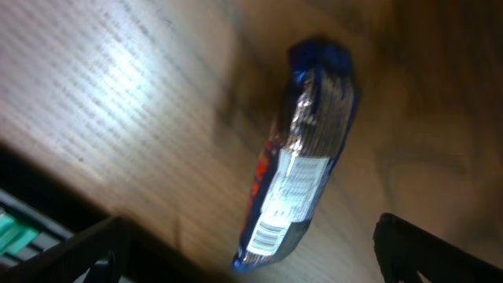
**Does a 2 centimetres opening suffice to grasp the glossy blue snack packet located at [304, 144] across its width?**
No.

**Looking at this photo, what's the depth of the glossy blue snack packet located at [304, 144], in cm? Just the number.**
11.4

